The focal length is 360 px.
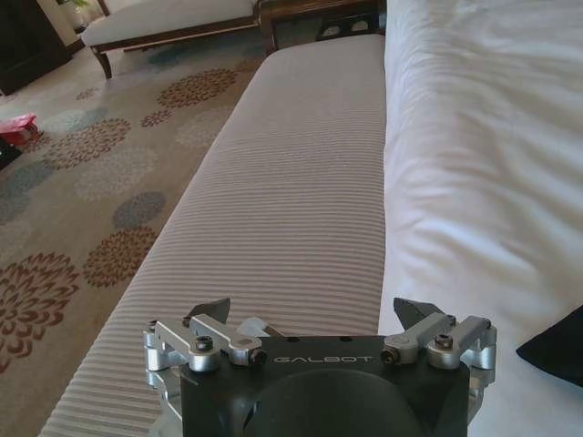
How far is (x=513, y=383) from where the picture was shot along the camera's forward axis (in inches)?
9.43

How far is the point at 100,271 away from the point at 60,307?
157 mm

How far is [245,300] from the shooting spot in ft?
1.733

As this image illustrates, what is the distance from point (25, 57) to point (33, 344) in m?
2.900

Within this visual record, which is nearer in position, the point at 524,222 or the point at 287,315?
the point at 524,222

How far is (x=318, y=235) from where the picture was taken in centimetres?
59.7

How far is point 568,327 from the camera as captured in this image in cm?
24.1

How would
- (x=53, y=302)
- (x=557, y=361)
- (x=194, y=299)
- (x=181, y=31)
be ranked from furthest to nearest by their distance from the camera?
(x=181, y=31), (x=53, y=302), (x=194, y=299), (x=557, y=361)

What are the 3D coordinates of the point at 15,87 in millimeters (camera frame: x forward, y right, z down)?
(2896, -2260, -1094)

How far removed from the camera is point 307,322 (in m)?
0.484

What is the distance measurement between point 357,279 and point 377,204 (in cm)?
16.6

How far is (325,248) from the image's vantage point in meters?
0.576

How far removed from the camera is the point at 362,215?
0.616 metres

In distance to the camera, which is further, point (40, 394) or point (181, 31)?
point (181, 31)

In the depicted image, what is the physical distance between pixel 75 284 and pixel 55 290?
0.229 feet

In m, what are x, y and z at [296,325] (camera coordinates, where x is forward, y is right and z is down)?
(0.485, 0.005, 0.139)

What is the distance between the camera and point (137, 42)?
2424 millimetres

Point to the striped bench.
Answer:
[274,209]
